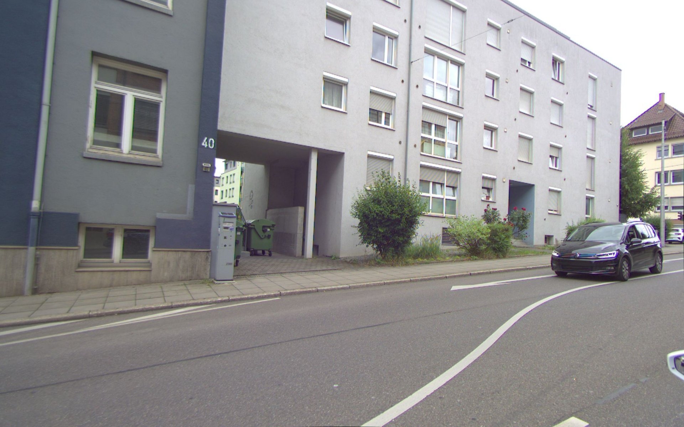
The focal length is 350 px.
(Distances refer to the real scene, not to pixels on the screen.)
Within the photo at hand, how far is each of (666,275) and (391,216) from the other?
7895mm

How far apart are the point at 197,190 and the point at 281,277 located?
3082 mm

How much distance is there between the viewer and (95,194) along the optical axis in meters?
8.11

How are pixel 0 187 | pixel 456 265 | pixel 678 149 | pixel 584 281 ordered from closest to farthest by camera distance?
pixel 0 187 → pixel 584 281 → pixel 456 265 → pixel 678 149

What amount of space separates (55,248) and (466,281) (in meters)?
9.79

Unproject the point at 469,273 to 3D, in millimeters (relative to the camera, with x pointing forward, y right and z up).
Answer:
(11022, 3904, -1734)

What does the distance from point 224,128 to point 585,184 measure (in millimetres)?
24685

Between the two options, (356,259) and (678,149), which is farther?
(678,149)

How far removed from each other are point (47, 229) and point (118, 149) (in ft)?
7.43

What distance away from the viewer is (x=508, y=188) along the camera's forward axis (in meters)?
22.5

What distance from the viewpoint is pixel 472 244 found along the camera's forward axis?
15191mm

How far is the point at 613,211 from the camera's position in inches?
1045

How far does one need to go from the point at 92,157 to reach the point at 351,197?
352 inches

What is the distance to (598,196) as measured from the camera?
25.3 meters

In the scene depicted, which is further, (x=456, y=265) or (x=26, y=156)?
(x=456, y=265)

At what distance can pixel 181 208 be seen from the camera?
29.6ft

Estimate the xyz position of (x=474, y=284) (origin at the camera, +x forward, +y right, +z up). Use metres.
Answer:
(8.75, 3.24, -1.65)

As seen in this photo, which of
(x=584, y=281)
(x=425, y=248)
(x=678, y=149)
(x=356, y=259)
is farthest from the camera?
(x=678, y=149)

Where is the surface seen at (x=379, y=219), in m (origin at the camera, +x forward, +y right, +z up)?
(12.33, 1.24, -0.11)

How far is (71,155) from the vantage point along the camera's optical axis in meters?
7.90

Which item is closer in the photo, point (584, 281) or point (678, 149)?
point (584, 281)

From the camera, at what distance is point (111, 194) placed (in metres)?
8.27

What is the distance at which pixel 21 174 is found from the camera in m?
7.36
